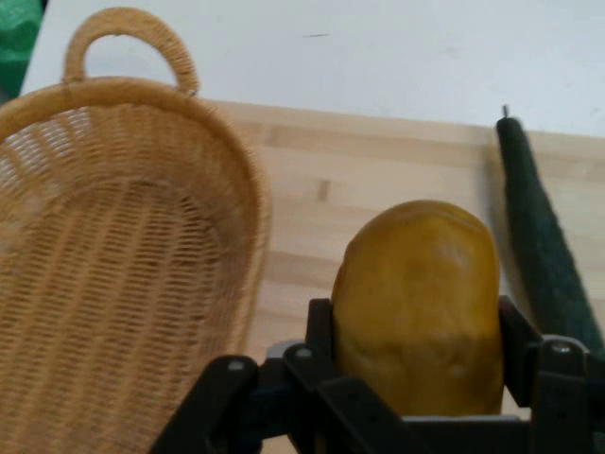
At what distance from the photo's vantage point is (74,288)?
0.427m

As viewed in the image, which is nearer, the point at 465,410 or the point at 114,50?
the point at 465,410

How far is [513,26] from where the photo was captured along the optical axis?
519 mm

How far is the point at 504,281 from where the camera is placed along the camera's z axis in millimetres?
400

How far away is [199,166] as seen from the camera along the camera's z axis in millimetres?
452

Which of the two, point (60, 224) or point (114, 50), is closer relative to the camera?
point (60, 224)

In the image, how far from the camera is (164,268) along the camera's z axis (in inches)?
16.83

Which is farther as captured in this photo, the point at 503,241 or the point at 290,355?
the point at 503,241

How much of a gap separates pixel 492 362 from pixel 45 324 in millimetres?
351

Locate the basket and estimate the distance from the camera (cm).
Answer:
(123, 284), 42.5 cm

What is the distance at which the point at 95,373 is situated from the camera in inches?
15.50

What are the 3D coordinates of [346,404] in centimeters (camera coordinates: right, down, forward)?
(0.8, 3.3, 10.7)

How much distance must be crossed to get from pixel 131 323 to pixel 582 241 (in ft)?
1.066

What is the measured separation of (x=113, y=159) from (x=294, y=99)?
16.2 centimetres

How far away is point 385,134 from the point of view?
1.555 feet

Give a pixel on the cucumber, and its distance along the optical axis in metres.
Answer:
[544,246], 0.374 metres

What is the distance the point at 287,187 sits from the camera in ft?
1.504

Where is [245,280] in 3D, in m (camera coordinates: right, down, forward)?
(-0.035, 0.033, 0.344)

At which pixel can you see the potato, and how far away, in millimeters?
[417, 302], 157 millimeters

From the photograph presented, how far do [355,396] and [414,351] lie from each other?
0.048 m
